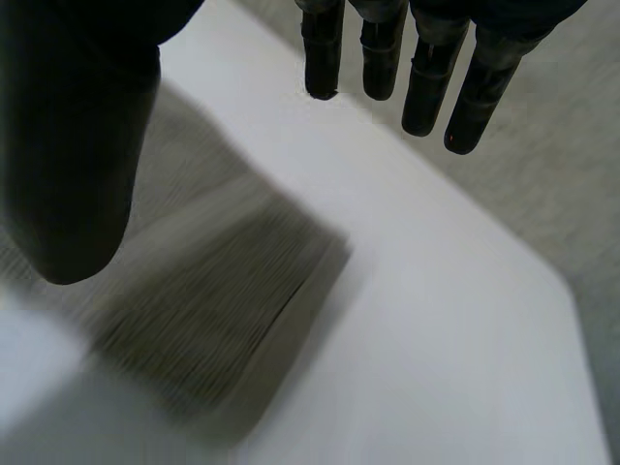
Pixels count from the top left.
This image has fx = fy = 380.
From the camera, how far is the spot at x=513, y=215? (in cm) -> 57.9
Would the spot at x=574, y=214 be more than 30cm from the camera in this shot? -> yes
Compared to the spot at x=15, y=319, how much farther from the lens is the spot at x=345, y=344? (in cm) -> 9.0
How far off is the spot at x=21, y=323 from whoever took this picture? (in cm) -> 16.6
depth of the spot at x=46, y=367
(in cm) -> 16.1
